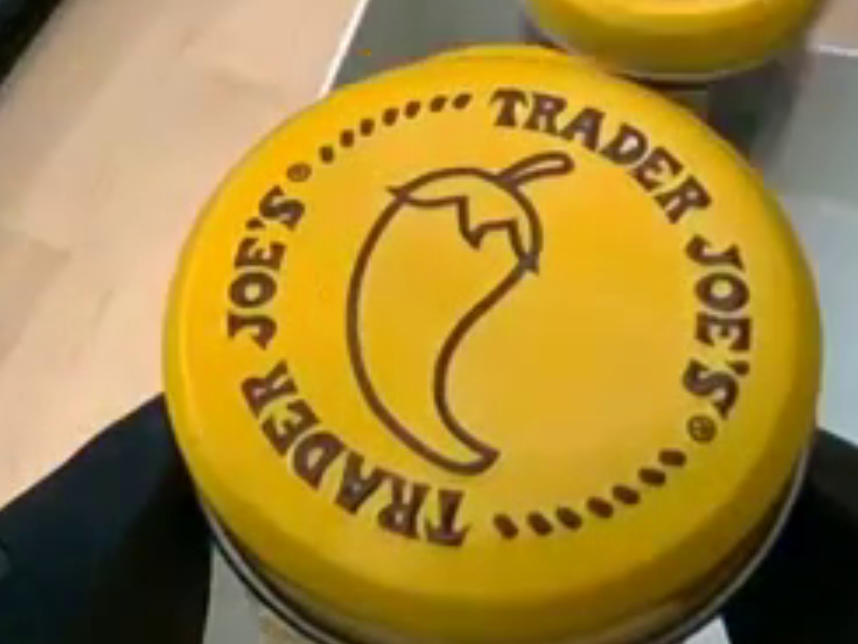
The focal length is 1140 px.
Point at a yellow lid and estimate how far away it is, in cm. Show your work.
Position in the image: (499, 327)
Opposite edges: (262, 145), (724, 569)
Span in pixels = √((724 − 262)² + (569 − 145)²) = 627 px
Real span ≈ 4.8 cm
Distance from the camera = focal length × real span / span in pixels = 1140 × 4.8 / 627 = 8.7 cm
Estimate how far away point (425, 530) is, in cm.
7.5
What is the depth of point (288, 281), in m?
0.087
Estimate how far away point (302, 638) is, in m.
0.084
